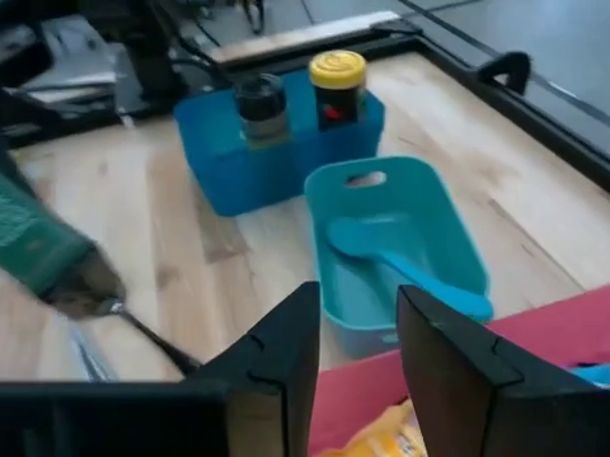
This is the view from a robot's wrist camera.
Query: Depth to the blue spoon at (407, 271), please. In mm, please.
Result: 273
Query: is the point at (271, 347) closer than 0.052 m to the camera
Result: No
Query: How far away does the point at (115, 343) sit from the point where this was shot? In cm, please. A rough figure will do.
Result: 31
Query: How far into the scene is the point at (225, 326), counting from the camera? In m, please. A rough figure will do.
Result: 0.31
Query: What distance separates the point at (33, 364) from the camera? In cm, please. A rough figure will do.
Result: 31
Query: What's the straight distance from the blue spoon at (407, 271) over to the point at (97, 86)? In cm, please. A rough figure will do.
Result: 54
